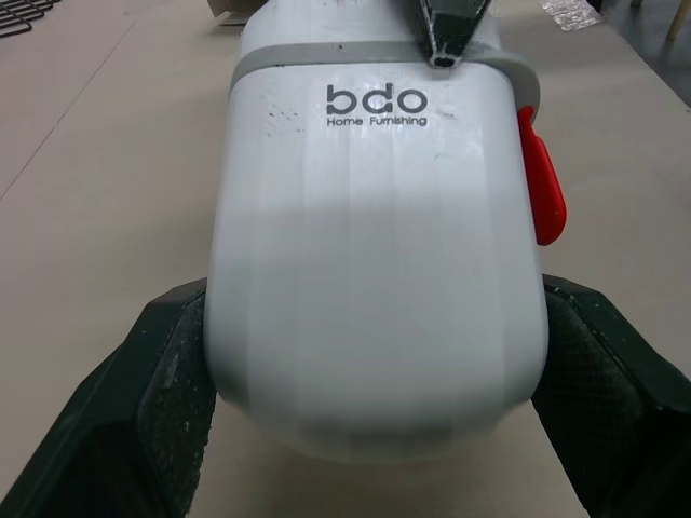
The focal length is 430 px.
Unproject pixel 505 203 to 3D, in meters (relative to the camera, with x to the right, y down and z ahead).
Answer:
(0.029, -0.010, 0.077)

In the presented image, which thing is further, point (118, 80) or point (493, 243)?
point (118, 80)

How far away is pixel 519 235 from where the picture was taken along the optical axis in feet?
0.25

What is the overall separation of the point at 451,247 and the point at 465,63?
43 mm

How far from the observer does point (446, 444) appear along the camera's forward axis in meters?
0.07

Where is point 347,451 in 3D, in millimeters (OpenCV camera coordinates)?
(0, 31, 67)

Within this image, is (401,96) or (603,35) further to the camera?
(603,35)

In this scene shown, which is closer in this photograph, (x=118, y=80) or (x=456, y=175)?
(x=456, y=175)

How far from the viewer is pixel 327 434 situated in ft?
0.21

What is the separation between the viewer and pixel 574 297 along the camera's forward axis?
0.243 feet

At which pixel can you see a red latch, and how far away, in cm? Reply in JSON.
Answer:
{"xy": [540, 189], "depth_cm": 9.4}

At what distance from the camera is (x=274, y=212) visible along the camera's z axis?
7.5 centimetres

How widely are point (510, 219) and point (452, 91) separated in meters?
0.03

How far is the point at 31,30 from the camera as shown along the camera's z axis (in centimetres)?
46.8

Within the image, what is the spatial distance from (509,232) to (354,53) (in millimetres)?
50

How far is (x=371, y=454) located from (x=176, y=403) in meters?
0.03

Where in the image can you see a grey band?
(367, 55)

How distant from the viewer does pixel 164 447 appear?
0.199 feet

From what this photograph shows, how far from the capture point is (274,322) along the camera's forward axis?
0.07 metres
